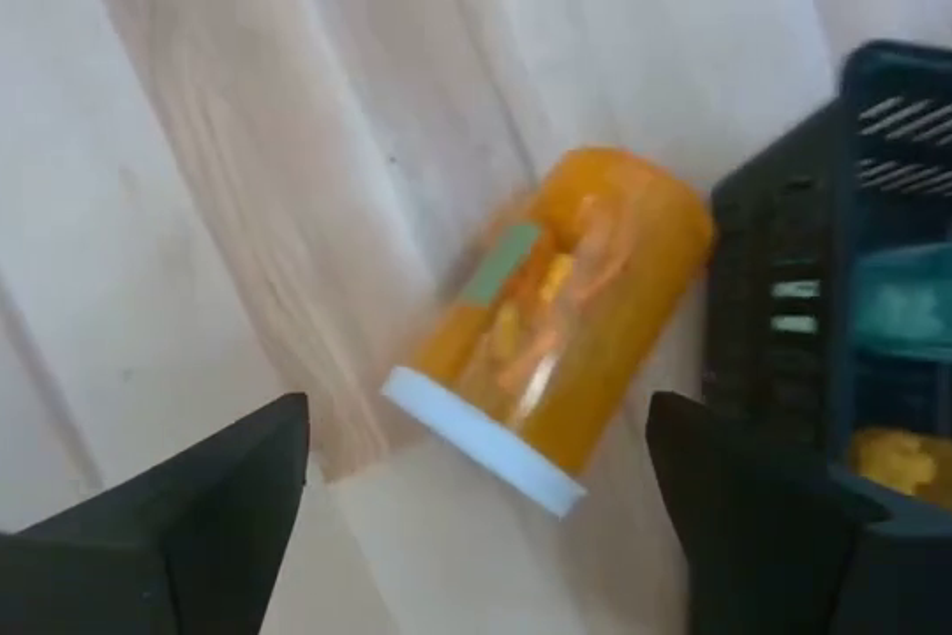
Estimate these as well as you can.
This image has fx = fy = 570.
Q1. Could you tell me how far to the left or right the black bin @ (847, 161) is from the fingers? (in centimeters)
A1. 6.2cm to the right

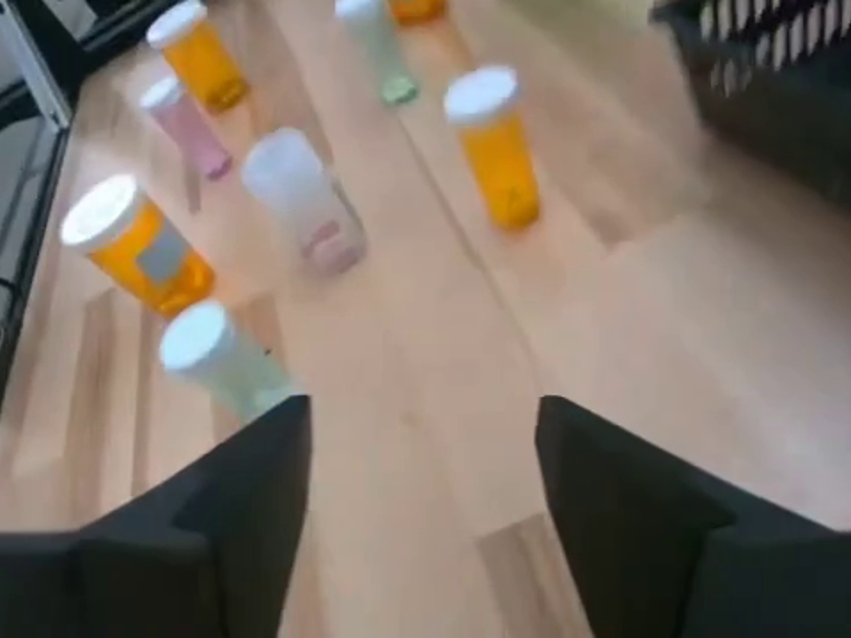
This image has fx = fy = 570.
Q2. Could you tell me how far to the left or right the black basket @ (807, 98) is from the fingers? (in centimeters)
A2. 12.0cm to the right

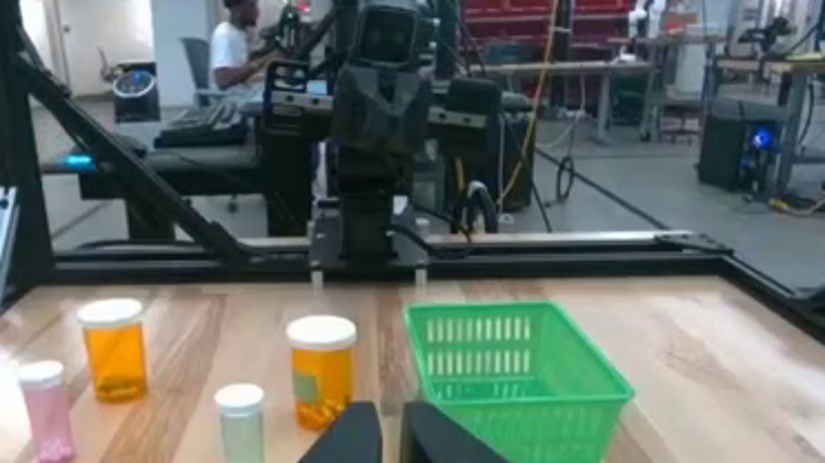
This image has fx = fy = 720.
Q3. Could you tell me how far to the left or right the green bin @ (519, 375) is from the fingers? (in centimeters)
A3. 13.6cm to the right

